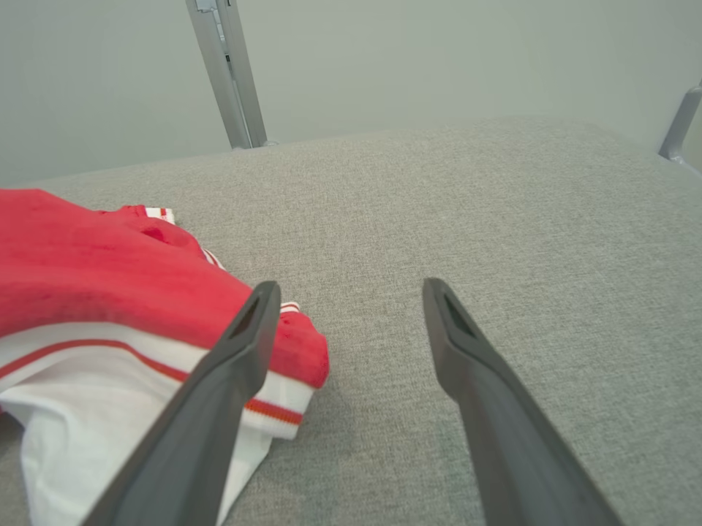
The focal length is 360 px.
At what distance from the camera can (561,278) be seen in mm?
200

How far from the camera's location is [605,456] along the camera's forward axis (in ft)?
0.444

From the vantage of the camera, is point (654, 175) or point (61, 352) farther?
point (654, 175)

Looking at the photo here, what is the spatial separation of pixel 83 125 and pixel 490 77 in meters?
0.741

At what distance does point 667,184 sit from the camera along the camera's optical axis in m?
0.273

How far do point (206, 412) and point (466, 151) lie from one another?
313 mm

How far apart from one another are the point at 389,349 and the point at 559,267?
11.3 centimetres

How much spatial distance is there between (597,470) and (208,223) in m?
0.248

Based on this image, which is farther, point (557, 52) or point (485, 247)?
point (557, 52)

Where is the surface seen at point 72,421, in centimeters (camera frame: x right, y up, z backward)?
(-10.3, -5.9, -12.6)

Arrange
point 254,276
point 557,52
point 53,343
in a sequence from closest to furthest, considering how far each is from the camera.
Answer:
point 53,343 → point 254,276 → point 557,52

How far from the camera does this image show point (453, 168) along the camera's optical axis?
0.973 feet

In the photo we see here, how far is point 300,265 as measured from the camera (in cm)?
21.3

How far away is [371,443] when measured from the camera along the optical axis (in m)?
0.141

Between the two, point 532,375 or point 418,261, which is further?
point 418,261

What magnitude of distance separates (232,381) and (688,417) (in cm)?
17.9

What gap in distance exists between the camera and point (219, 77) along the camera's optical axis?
592 mm

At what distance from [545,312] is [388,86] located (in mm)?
585

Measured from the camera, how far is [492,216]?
0.798ft

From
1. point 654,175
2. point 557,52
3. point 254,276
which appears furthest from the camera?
point 557,52

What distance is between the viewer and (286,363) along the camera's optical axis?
0.127 metres

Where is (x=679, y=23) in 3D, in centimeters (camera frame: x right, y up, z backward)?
(63.4, 46.2, -67.3)

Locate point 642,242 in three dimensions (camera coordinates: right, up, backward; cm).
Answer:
(17.8, 1.2, -22.1)
